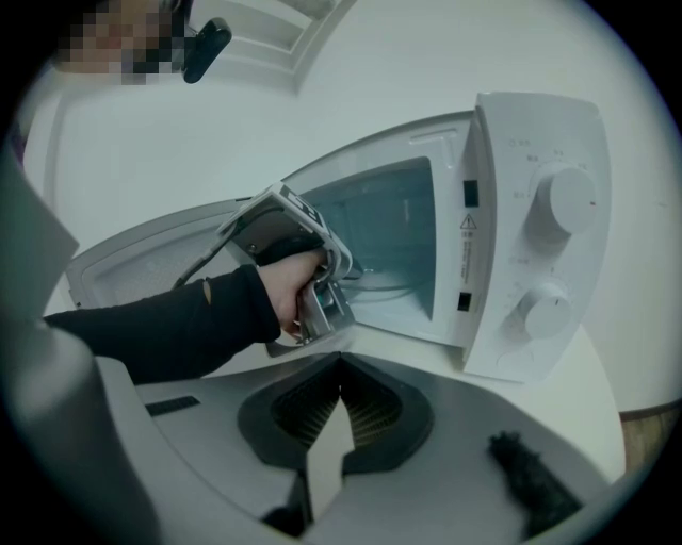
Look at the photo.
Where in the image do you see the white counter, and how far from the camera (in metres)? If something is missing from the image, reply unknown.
(426, 362), 0.177 meters
